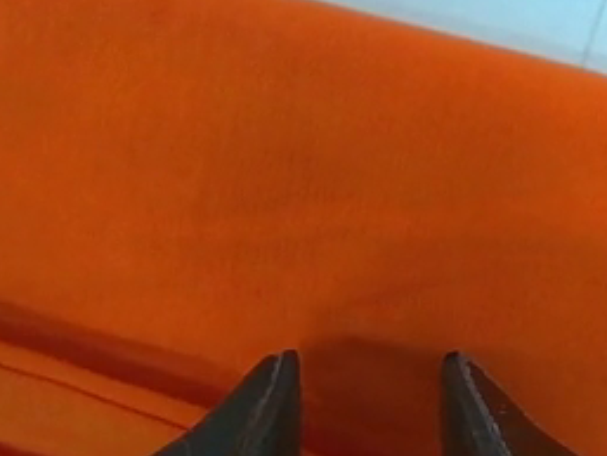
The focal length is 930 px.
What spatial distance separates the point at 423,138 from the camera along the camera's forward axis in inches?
5.55

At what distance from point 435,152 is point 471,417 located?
0.044 m

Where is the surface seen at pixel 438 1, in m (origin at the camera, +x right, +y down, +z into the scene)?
(0.021, -0.034, 0.141)

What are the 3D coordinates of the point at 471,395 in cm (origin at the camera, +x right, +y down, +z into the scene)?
(2.2, 2.2, 12.1)

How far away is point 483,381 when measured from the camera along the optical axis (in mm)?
130

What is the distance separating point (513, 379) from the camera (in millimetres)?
147

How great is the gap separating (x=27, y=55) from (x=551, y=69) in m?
0.081

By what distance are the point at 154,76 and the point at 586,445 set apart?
0.294 ft

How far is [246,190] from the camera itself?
150 millimetres

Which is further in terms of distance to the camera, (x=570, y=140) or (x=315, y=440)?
(x=315, y=440)

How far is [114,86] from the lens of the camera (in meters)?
0.149

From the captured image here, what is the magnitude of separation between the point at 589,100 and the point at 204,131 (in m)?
0.059

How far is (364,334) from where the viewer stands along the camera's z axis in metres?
0.153

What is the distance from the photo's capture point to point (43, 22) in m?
0.147

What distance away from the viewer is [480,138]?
0.456 ft

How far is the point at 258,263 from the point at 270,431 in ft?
0.157

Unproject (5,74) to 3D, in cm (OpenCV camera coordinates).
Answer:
(-4.7, -2.4, 15.1)

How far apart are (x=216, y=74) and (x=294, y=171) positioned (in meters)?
0.019

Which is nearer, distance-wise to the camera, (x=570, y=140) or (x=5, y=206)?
(x=570, y=140)

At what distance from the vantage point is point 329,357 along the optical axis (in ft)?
0.511
